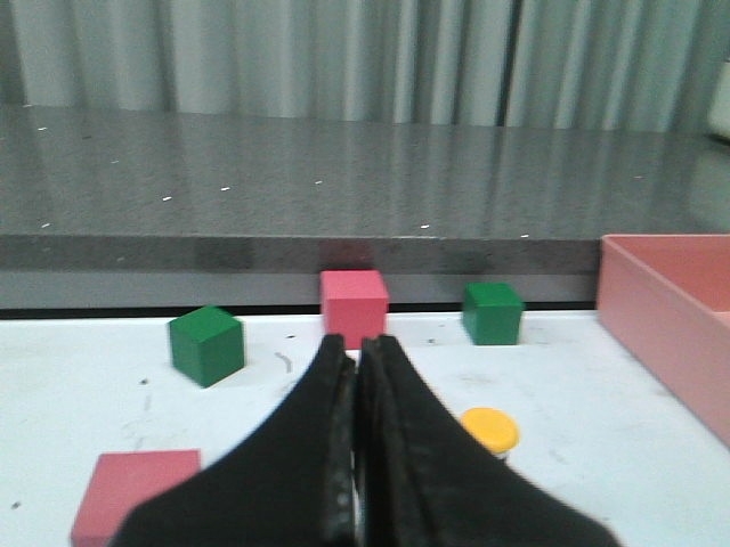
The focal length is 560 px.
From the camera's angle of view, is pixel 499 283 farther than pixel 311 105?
No

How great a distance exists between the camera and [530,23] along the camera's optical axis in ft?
3.789

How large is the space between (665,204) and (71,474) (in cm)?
75.5

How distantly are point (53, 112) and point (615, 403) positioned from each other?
1030 millimetres

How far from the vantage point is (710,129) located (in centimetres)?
126.5

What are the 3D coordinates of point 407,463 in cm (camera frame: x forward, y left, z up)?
(7.3, -0.5, -2.8)

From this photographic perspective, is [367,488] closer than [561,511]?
No

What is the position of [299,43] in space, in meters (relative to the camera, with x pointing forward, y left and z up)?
(1.112, 0.132, 0.405)

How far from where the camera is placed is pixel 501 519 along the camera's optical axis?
6.1 cm

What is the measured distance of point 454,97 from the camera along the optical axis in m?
1.226

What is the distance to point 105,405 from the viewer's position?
46.3 centimetres

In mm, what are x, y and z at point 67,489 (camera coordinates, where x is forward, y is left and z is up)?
(383, 203, -164)

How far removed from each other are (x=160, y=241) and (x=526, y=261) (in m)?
0.391

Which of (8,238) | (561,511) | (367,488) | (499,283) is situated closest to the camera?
(561,511)

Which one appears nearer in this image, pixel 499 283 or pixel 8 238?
pixel 8 238

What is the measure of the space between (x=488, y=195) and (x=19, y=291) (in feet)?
1.827

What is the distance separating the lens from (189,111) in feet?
3.716

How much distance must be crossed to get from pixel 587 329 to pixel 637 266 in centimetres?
10.0

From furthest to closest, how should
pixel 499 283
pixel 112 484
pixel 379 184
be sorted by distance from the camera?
pixel 379 184, pixel 499 283, pixel 112 484

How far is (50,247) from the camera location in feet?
1.800

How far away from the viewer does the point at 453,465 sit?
72 mm

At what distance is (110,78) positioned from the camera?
108.7 cm

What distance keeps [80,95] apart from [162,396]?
84.4 centimetres
